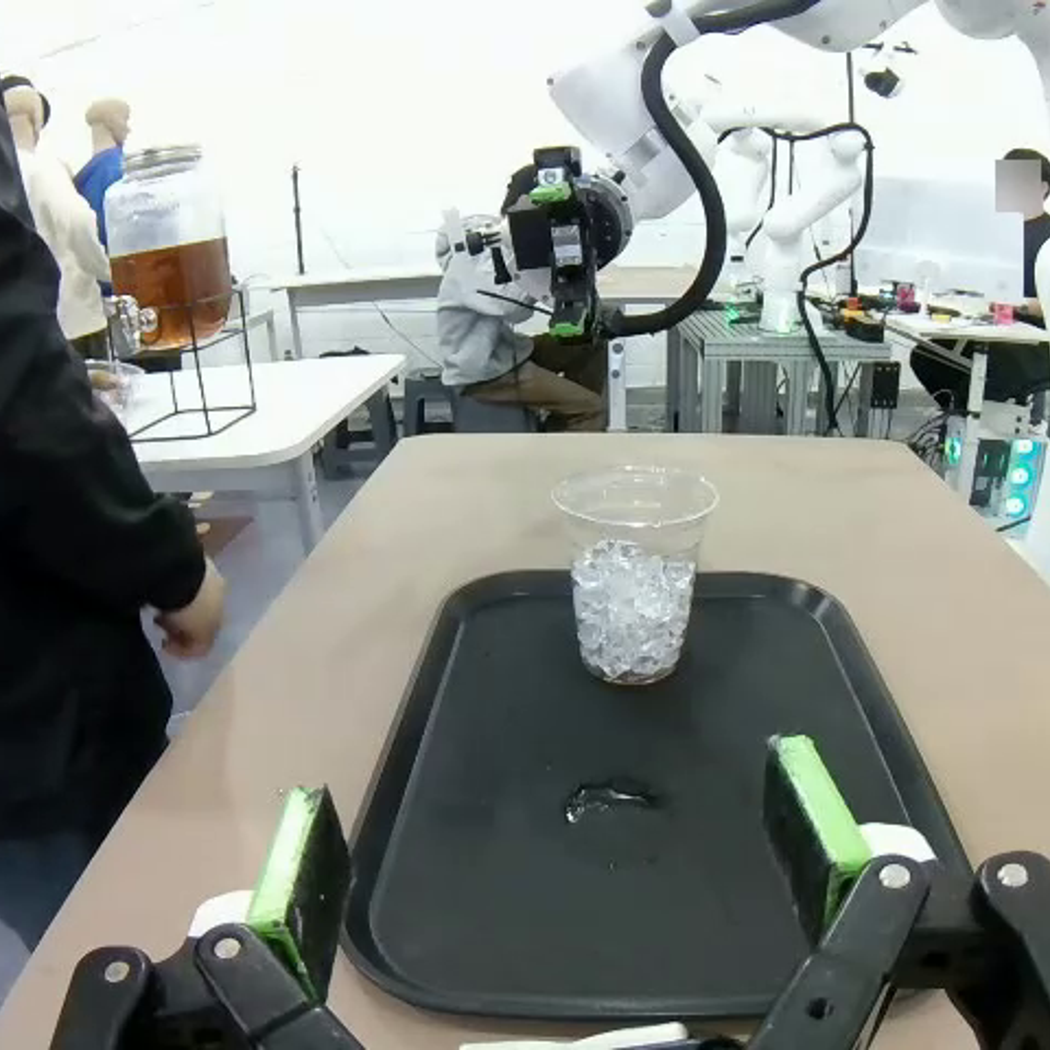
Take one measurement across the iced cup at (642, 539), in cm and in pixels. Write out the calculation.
Physical size: about 12.3 cm
Edge pixels: (630, 467), (667, 674)
Size in the image = sqrt((667 - 630)^2 + (674 - 467)^2) = 210 px
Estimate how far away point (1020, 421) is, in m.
2.426
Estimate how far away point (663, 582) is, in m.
0.404
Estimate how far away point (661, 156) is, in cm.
66.0
